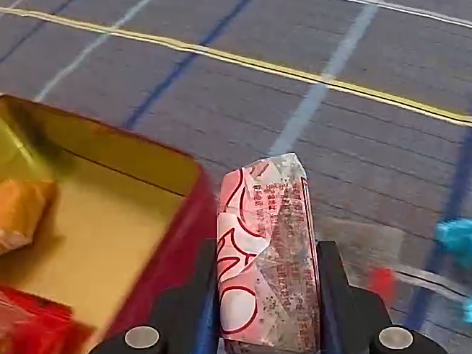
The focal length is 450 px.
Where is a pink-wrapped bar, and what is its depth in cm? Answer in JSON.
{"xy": [265, 262], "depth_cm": 9.9}
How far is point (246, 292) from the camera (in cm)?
9.5
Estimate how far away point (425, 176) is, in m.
0.233
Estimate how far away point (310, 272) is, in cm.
9.9
